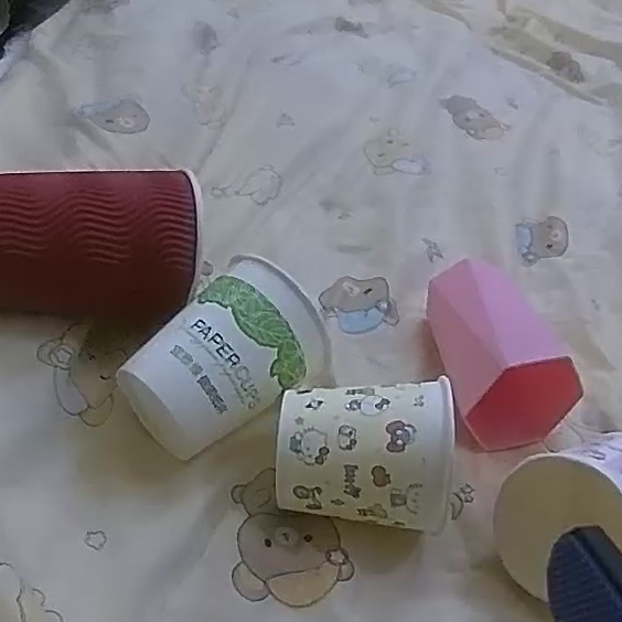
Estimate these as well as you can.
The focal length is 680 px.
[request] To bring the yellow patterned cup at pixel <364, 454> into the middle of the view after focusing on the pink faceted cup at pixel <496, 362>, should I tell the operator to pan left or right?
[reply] left
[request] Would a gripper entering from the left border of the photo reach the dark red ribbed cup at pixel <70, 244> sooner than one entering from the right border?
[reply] yes
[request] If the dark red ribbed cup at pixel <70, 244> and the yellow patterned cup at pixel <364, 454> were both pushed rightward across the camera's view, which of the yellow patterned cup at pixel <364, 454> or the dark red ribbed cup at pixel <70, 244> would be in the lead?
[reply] the yellow patterned cup
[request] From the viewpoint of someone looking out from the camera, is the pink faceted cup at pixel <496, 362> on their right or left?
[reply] right
